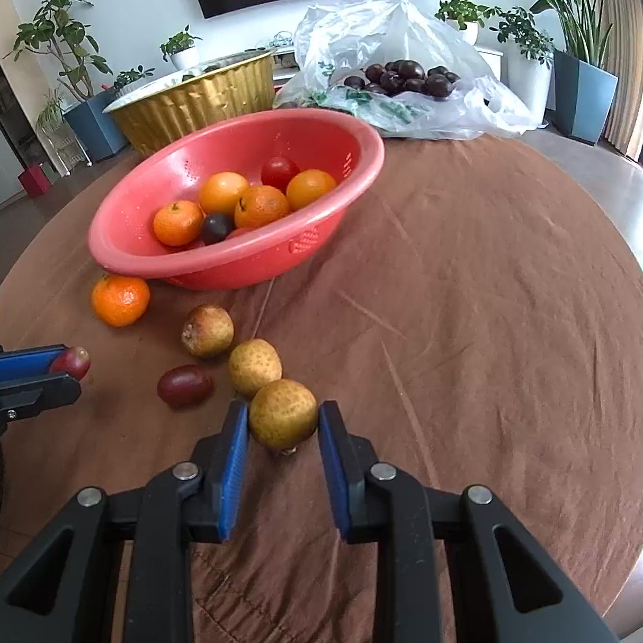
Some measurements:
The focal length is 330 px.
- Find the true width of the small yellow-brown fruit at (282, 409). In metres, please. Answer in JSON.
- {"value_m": 0.027}
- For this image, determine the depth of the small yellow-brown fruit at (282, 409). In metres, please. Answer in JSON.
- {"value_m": 0.113}
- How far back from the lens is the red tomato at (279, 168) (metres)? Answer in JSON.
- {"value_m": 0.223}
